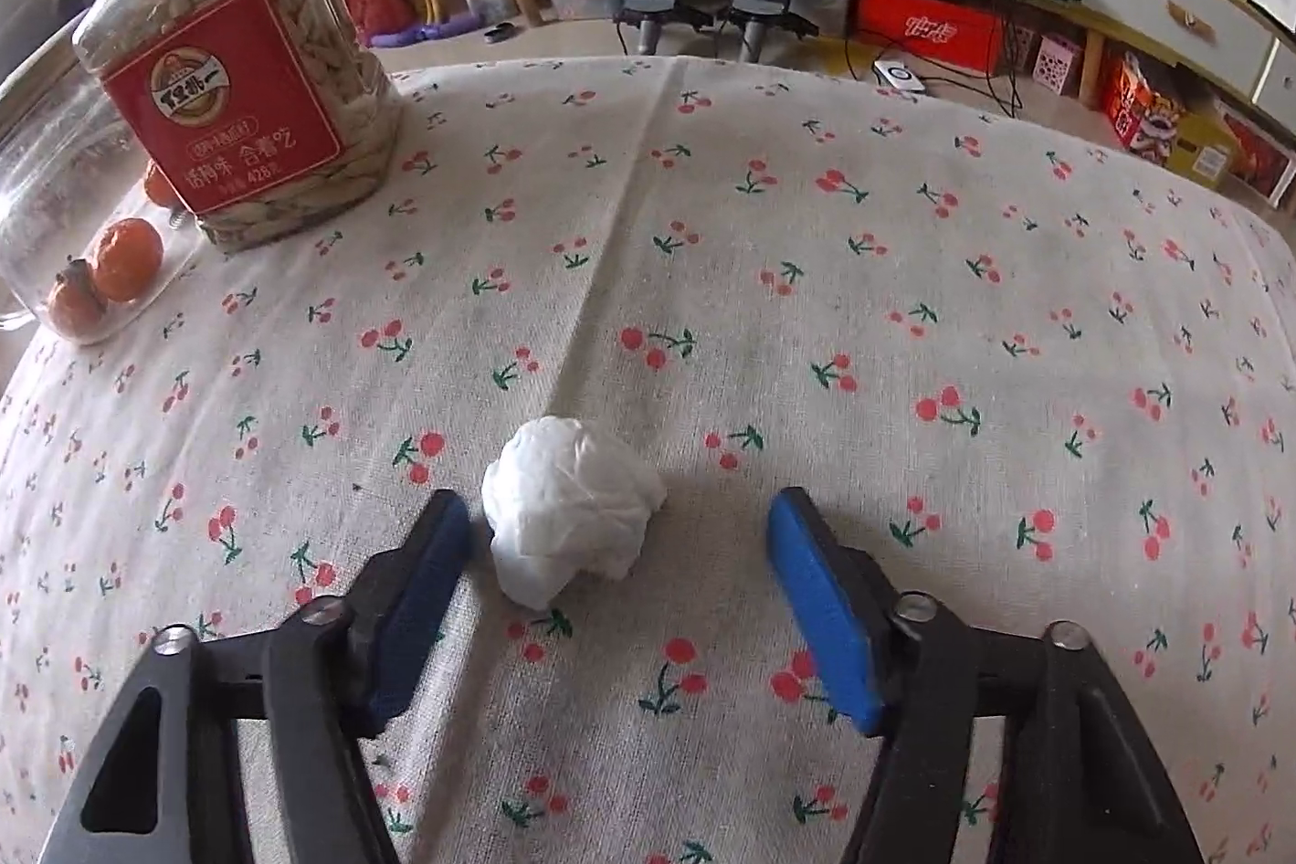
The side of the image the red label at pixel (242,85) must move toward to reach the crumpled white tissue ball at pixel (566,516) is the right.
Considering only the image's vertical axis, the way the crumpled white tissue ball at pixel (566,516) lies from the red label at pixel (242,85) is down.
